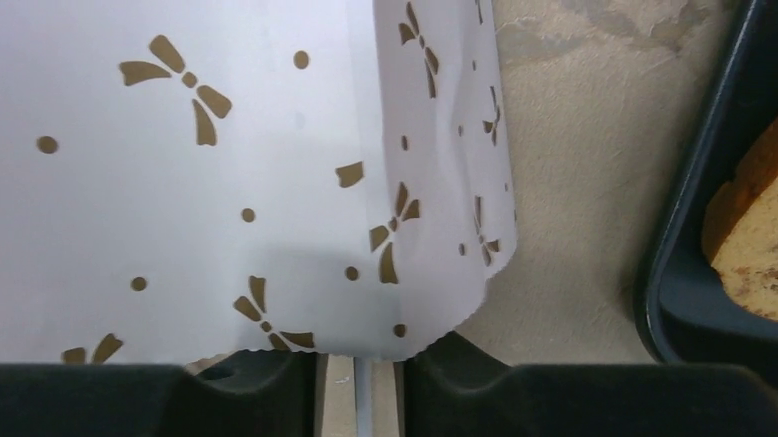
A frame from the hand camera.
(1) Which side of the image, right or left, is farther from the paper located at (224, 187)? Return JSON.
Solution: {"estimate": "right"}
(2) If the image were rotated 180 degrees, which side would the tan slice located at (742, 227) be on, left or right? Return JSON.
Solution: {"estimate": "left"}
